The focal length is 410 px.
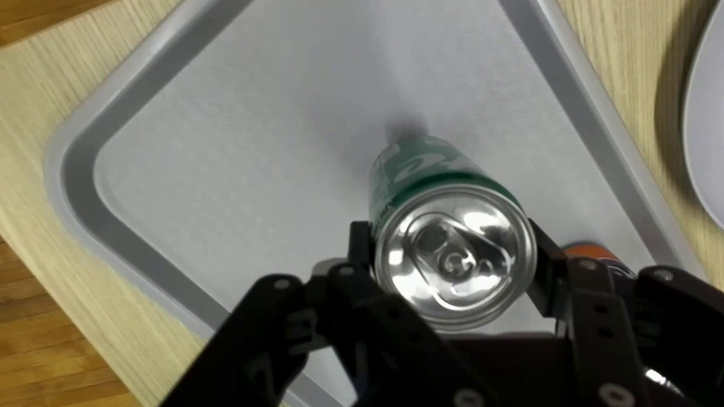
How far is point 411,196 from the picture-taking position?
0.458 ft

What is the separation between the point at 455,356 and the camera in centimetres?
7.8

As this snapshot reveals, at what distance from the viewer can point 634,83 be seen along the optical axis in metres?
0.25

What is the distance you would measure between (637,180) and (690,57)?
0.08 m

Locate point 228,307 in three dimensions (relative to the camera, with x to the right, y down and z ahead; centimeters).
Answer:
(-10.1, 8.0, 30.4)

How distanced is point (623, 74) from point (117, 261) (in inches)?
13.24

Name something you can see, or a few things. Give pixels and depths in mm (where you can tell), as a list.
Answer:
- orange can (590, 251)
- green Sprite can (427, 164): 158 mm

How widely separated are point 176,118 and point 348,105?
0.10 metres

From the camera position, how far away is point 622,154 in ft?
0.81

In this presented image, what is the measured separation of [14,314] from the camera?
1195 millimetres

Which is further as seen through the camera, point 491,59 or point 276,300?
point 491,59

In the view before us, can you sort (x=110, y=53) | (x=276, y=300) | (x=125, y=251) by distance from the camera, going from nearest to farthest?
(x=276, y=300)
(x=110, y=53)
(x=125, y=251)

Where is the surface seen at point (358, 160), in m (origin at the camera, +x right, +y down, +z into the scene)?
(-0.005, -0.024, 0.260)

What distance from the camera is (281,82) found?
0.786 feet

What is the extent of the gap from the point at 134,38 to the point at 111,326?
212mm

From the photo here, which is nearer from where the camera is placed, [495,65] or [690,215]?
[495,65]

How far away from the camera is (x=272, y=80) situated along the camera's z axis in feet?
0.78

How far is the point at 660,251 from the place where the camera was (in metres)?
0.29
